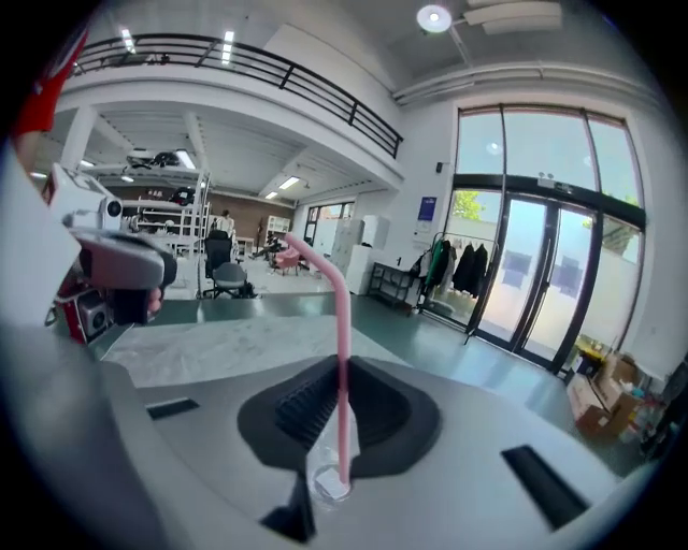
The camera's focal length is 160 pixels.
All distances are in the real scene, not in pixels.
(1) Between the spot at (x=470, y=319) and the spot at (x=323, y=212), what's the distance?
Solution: Approximately 5.33 metres.
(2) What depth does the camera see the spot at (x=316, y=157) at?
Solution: Estimated at 2.67 metres.
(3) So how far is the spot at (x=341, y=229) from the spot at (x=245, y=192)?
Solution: Around 4.55 metres.
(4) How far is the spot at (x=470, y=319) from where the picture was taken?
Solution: 2.27 metres, roughly.
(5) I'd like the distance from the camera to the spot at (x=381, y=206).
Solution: I'd say 3.41 metres.
